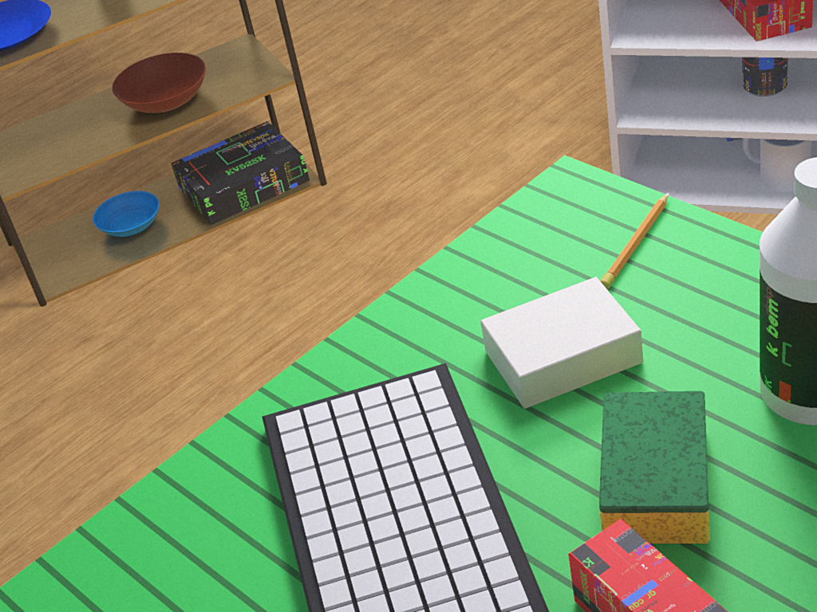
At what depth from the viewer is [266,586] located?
84.1 centimetres

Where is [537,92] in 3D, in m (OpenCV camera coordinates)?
(0.255, -0.424, 2.762)

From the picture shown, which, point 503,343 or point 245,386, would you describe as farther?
point 245,386

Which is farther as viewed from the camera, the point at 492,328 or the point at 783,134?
the point at 783,134

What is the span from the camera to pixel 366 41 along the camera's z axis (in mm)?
3031

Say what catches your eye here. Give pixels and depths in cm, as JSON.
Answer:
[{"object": "pencil", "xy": [633, 242], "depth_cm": 102.4}]

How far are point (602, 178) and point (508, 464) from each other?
31.1 cm

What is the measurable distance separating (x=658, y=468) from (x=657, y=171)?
5.624 ft

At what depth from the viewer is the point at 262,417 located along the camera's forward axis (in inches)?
36.95

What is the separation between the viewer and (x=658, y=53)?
7.261ft

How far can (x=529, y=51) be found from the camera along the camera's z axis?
288.6cm

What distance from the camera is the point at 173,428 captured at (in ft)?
7.164

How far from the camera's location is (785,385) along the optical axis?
33.85 inches

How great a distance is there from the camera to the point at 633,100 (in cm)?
238.3

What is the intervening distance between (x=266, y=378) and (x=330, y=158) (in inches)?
24.35

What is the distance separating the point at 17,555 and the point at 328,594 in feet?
4.405

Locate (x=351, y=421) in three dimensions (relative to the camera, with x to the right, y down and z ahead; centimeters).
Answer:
(-3.7, 7.6, 91.4)

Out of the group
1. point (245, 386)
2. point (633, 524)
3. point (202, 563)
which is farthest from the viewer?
point (245, 386)
